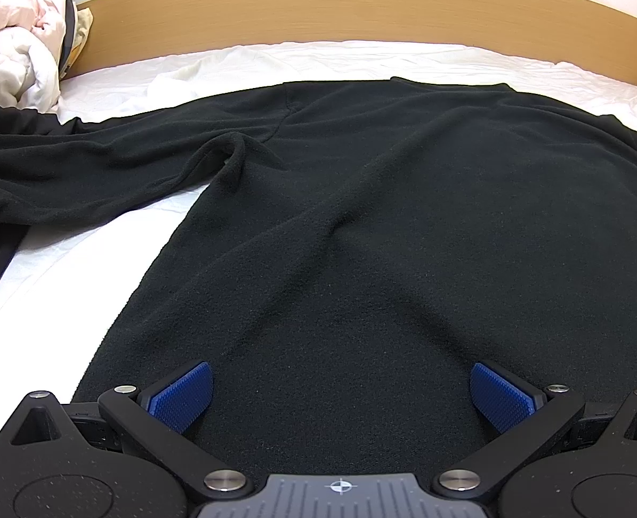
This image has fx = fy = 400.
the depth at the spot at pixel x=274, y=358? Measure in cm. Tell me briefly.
It's roughly 15.4 cm from the lens.
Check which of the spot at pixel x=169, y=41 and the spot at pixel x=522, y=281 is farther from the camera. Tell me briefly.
It's the spot at pixel x=169, y=41.
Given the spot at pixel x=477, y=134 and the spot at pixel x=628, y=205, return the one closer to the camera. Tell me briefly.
That's the spot at pixel x=628, y=205.
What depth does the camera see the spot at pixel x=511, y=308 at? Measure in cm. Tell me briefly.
The spot at pixel x=511, y=308 sits about 16.3 cm away.
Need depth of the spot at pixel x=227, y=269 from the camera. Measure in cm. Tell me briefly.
It's about 18.2 cm away.
